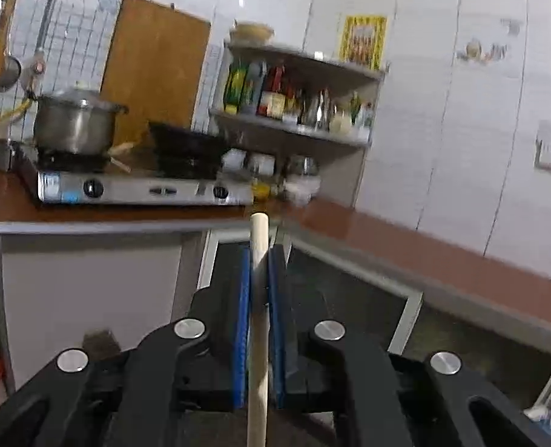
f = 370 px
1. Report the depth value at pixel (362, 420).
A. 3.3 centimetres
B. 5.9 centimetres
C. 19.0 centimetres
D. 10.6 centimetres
B.
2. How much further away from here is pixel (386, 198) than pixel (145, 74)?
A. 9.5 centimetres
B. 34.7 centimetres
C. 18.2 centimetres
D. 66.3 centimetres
B.
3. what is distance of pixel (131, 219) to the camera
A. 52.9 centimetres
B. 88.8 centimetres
B.
